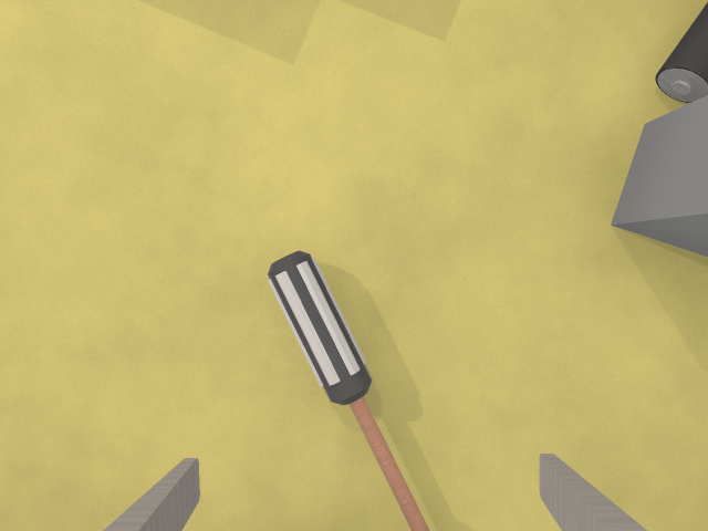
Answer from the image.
**In the eye-in-hand camera, how far vertically is the screwdriver seen at (335, 358) from the gripper's approach line, in centimetres? Use a full sentence.**
In the end effector frame, the vertical misalignment between the approach axis and the screwdriver seen at (335, 358) is 2.4 cm up.

**In the wrist cam, what up/down offset separates the end effector's pointing axis from the spot at pixel (672, 89), in centimetres? Use a full sentence.**
The up/down move of the end effector in its own frame that lines it up with the spot at pixel (672, 89) is 12.7 cm up.

**How far to the side of the end effector does the spot at pixel (674, 526) lie, in centimetres? Use a full sentence.**
The horizontal offset in the image from the tool tip to the spot at pixel (674, 526) is 12.7 cm to the right.

**left or right of the gripper, the screwdriver seen at (335, 358)? Use a full sentence.**
Relative to the end effector, the screwdriver seen at (335, 358) falls on the left.

**Can you confirm the jaws are lined up with the spot at pixel (414, 445) to within 1.2 cm?**
No

**How deep is the spot at pixel (674, 526) relative to the fingertips, in the gripper's pointing direction, in centimetres? Use a full sentence.**
The spot at pixel (674, 526) lies ahead of the gripper tips, along the gripper axis, by 6.1 cm.

**Give the horizontal offset in the image from the fingertips to the spot at pixel (672, 89). Answer in centimetres. Use a full sentence.**
To be in line with the spot at pixel (672, 89), the fingertips should slide 12.0 cm to the right.

